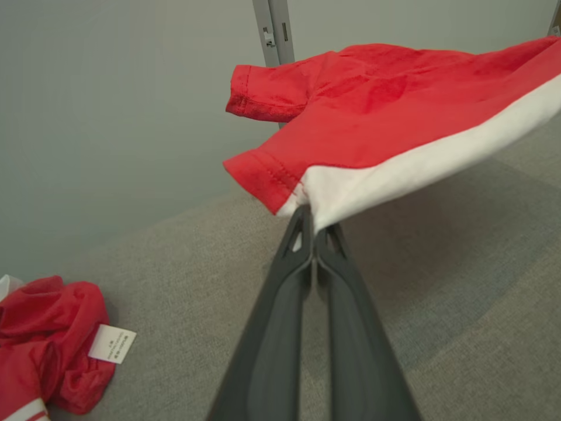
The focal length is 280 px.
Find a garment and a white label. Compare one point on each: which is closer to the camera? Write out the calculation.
Garment: pixel (17, 366), depth ≈ 17.0 cm
White label: pixel (114, 338), depth ≈ 21.1 cm
Comparison: 17.0 < 21.1
Closer to the camera: garment
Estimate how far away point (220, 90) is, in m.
0.544
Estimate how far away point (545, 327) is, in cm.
19.0
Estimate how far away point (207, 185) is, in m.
0.633
